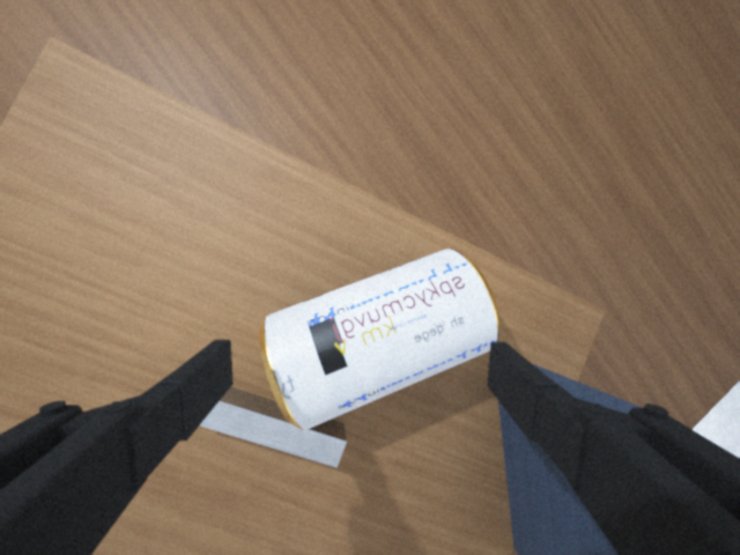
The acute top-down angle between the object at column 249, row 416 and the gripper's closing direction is 20 deg.
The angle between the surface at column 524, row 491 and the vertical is 0 deg.
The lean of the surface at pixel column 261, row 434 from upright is 90 deg.
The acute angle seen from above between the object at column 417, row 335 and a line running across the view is 20 deg.
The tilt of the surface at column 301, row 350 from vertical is 67 deg.
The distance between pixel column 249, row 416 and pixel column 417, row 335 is 11.1 cm.
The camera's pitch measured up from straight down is 8 deg.
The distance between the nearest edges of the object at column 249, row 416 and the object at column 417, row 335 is 0.7 cm.
